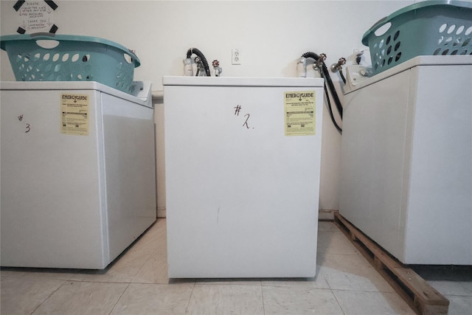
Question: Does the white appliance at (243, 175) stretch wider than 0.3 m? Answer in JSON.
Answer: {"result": true}

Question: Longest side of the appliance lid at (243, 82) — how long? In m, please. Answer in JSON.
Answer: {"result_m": 0.669}

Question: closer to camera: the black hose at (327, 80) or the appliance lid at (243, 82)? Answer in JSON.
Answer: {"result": "appliance lid"}

